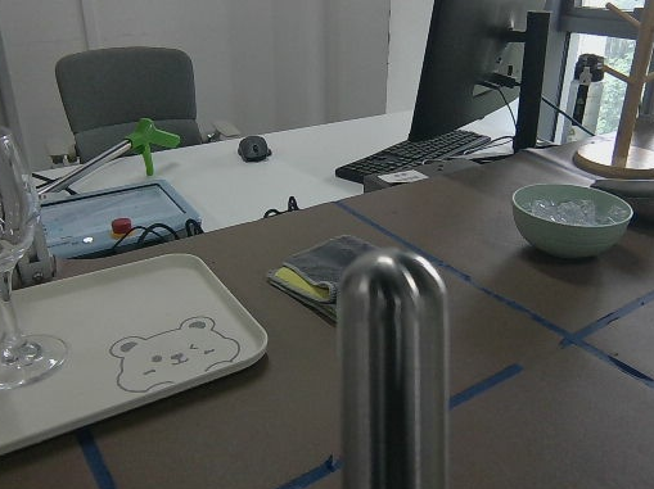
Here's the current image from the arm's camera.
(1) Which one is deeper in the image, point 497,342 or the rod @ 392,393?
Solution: Point 497,342.
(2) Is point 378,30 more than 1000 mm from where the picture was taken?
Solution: Yep.
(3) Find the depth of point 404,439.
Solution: 10.7 cm.
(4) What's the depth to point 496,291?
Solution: 62.0 cm.
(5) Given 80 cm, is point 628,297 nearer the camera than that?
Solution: Yep.
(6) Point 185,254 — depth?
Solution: 66.7 cm.
